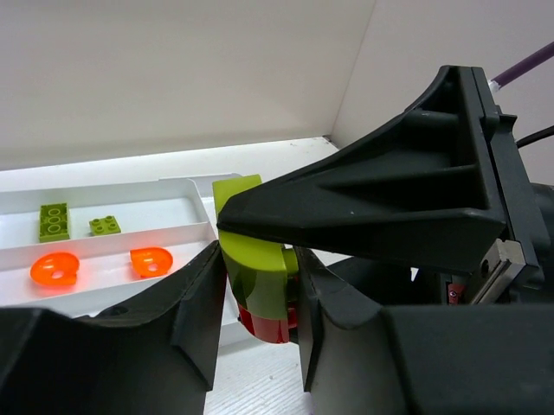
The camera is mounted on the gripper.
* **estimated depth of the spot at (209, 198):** 55.4cm.
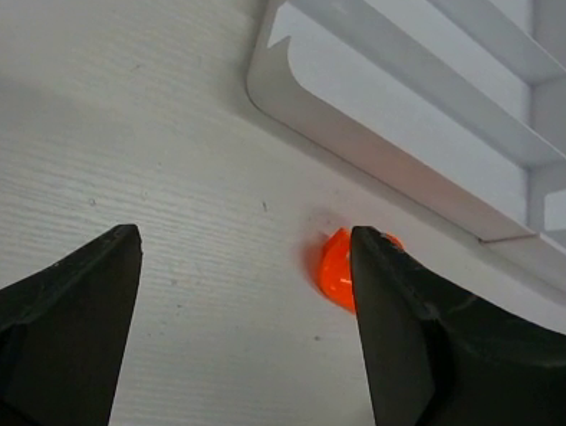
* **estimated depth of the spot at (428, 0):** 40.2cm.
